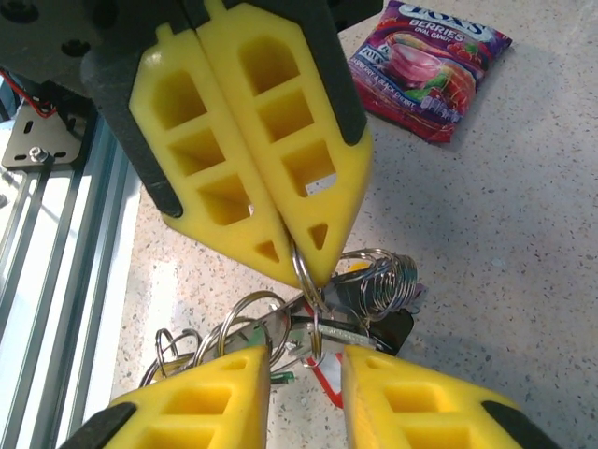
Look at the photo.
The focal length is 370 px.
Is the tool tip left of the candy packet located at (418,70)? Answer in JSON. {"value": true}
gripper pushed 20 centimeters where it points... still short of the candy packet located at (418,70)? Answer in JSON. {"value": true}
